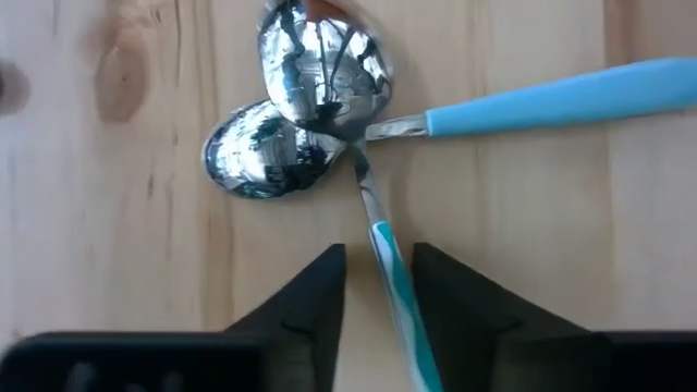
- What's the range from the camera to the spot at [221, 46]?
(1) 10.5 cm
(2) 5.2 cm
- (1) 10.5 cm
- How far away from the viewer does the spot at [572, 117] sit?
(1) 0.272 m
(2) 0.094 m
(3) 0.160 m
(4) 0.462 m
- (2) 0.094 m
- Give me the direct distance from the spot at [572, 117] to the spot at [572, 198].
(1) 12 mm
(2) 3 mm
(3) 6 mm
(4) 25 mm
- (4) 25 mm
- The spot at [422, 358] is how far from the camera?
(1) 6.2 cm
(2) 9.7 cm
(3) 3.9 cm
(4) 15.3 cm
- (2) 9.7 cm
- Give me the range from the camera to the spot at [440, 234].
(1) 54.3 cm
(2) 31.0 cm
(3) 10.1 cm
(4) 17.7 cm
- (3) 10.1 cm
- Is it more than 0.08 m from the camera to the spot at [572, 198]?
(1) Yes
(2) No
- (1) Yes
